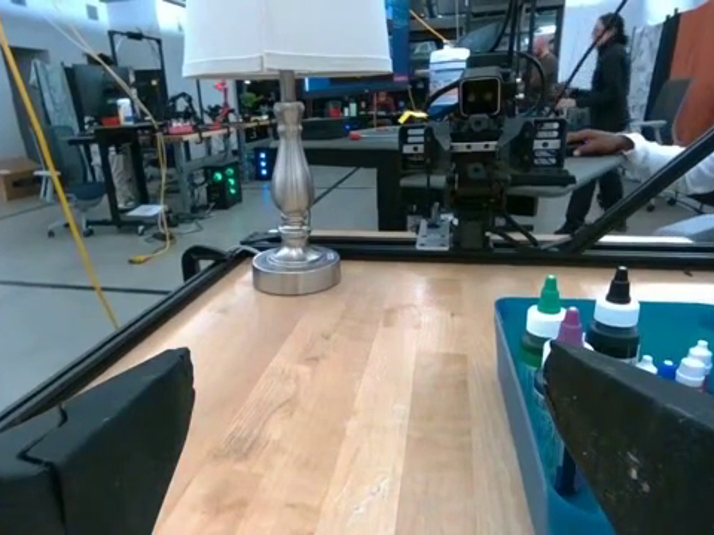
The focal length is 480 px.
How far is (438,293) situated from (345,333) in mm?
161

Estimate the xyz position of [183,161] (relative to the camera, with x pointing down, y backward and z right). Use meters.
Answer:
(-0.988, -4.371, -1.614)

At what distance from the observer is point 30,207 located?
5.07 meters

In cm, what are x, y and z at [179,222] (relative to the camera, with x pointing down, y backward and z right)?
(-41.7, -432.6, -164.0)

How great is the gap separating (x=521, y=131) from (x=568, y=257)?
0.880 ft

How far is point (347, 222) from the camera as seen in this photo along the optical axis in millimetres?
3300

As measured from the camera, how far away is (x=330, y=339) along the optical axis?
0.52m

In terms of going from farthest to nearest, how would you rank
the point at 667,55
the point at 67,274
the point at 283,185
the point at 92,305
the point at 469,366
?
the point at 667,55 → the point at 67,274 → the point at 92,305 → the point at 283,185 → the point at 469,366

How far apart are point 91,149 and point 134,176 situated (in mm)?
610

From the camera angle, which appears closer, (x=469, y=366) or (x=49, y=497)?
(x=49, y=497)

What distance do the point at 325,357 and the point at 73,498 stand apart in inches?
16.83

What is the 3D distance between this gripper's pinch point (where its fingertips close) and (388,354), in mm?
387

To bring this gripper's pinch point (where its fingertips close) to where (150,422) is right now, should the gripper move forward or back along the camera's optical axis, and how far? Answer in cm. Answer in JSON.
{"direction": "back", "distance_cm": 2.8}

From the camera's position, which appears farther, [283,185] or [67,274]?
[67,274]

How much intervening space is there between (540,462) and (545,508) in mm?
22

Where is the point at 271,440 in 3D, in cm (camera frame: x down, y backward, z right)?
(13.2, -36.2, -6.6)

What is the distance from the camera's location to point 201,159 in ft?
15.13

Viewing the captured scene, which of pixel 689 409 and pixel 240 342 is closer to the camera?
pixel 689 409

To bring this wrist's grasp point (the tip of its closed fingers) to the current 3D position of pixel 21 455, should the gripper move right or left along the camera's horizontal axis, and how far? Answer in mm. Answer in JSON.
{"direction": "left", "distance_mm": 44}

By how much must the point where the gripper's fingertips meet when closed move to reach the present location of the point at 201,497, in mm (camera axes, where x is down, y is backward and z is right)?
(131, -197, -104)

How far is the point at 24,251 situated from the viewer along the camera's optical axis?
3.80m

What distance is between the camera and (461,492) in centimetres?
31.4

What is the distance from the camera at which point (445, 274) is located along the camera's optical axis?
0.70 metres

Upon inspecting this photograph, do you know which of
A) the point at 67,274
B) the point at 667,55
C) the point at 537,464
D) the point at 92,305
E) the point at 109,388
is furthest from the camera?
the point at 667,55

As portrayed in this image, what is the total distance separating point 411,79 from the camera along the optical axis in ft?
5.59

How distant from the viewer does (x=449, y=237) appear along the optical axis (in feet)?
2.64

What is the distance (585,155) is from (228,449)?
1273mm
